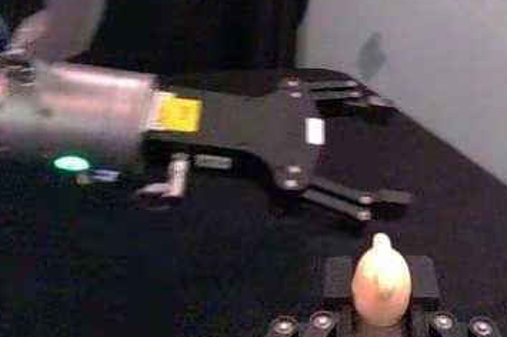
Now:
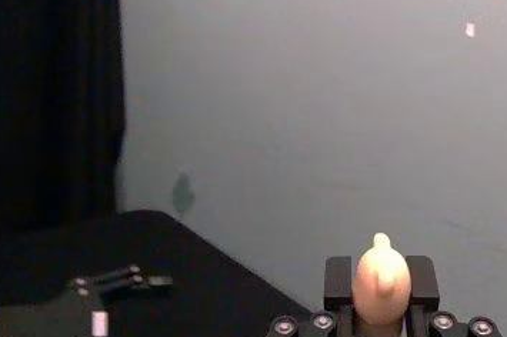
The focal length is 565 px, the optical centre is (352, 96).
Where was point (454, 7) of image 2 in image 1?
out of view
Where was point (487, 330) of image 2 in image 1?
on the gripper
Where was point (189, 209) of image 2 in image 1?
[377, 71]
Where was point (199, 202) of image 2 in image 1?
[389, 64]
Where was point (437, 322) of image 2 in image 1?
on the gripper
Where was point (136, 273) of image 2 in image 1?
[353, 88]
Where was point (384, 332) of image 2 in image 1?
on the gripper
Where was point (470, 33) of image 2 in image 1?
out of view
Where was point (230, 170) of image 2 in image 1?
[434, 26]
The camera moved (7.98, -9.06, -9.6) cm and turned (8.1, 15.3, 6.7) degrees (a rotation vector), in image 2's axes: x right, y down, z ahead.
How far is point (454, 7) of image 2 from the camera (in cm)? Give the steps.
Match in image 1: out of view, so can't triangulate
Estimated depth ≈ 50.7 cm
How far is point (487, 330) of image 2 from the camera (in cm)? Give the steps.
Match in image 1: it moves with the camera, so can't triangulate
Estimated depth ≈ 13.3 cm
